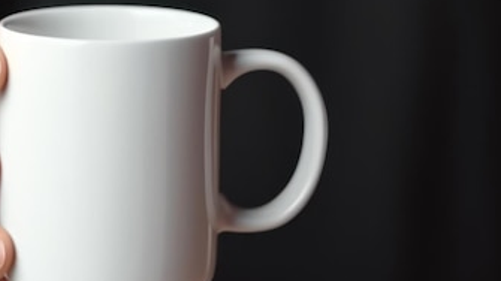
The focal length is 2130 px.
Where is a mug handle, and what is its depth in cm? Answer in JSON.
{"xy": [307, 151], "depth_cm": 79.1}
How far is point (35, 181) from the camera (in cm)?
75.5
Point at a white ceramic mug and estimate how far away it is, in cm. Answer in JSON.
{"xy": [129, 148], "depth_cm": 74.7}
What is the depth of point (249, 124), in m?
1.065
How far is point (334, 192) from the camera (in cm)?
106.7
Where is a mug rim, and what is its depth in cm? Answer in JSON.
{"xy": [130, 11], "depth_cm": 81.1}
